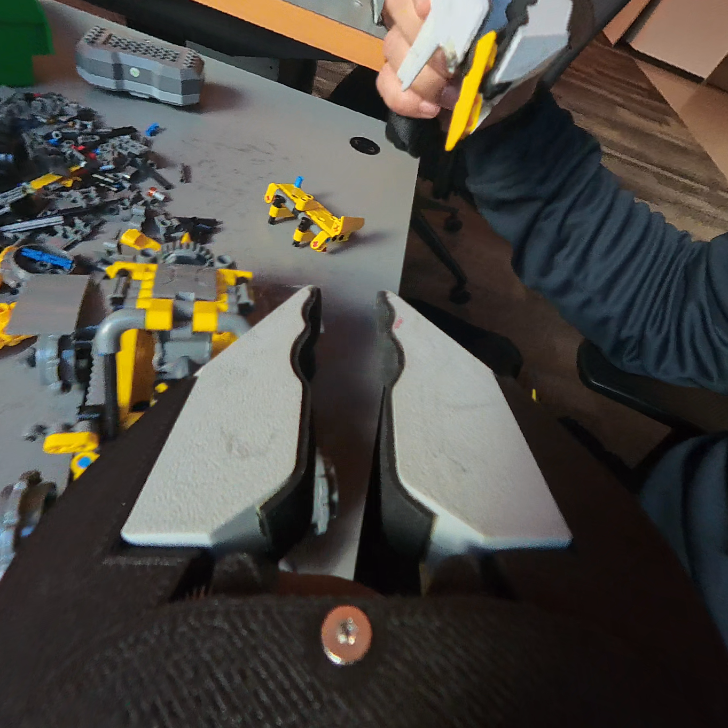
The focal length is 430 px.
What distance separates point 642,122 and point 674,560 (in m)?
4.20

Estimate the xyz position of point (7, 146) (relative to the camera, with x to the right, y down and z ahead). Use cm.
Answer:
(-23.4, -14.4, 26.4)

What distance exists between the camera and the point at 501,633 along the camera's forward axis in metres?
0.05

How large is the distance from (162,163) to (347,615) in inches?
15.27

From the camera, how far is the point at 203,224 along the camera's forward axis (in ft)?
1.01

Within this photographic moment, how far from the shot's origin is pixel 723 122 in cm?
390.9

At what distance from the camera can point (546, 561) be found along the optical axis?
0.06 meters

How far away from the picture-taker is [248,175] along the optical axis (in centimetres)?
36.6

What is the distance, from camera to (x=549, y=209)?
1.203 feet

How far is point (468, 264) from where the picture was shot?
154.9 centimetres

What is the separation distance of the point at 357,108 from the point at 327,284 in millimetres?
399

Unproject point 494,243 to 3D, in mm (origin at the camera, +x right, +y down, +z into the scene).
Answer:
(506, -481, 1676)

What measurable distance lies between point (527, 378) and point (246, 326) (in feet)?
4.13

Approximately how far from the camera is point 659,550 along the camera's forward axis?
2.59 inches

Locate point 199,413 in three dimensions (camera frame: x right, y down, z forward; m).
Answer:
(-0.033, 0.009, 0.085)

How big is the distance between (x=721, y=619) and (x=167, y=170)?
44.3 cm

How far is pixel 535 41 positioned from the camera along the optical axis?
6.30 inches

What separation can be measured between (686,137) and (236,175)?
432.2 cm
